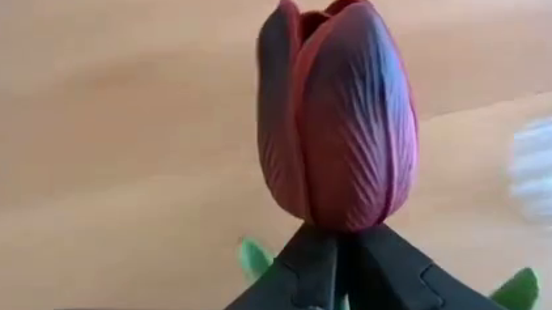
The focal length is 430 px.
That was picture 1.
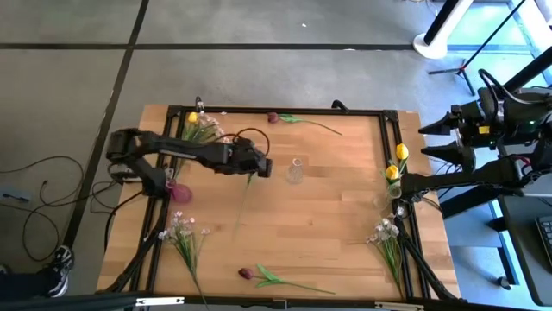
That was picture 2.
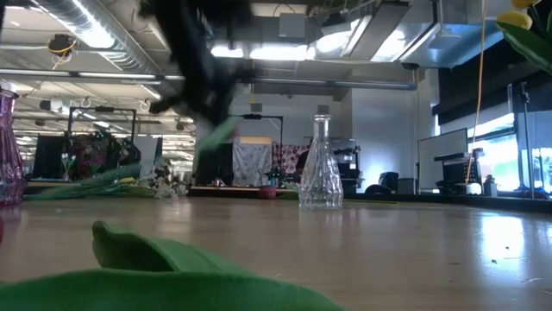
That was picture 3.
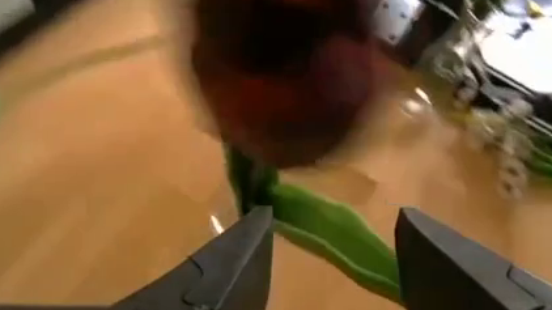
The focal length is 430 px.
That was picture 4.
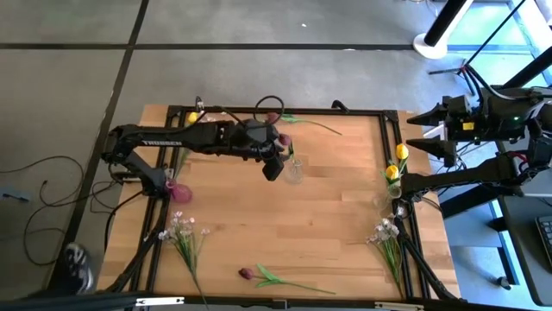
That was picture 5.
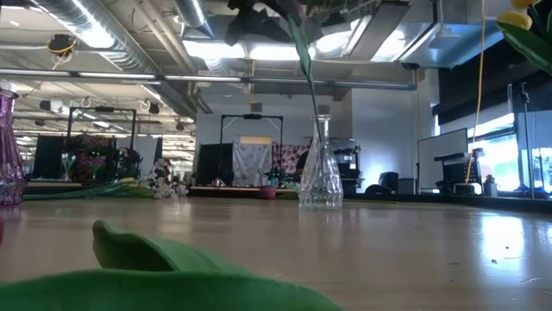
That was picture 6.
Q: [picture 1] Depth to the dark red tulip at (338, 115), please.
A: 3.2 inches.
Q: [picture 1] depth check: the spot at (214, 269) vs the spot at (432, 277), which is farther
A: The spot at (214, 269).
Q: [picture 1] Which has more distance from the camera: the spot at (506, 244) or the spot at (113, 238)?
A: The spot at (506, 244).
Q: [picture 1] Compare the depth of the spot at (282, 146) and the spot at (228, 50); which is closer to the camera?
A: The spot at (282, 146).
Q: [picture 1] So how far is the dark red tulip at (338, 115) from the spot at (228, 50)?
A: 5.3 inches.
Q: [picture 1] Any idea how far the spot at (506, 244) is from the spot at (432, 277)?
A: 7.1 inches.
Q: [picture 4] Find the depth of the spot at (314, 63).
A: 4.5 inches.
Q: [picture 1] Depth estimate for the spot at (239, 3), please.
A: 8.2 inches.
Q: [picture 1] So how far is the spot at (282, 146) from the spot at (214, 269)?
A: 4.7 inches.
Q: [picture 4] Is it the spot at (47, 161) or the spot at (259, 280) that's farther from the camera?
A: The spot at (47, 161).
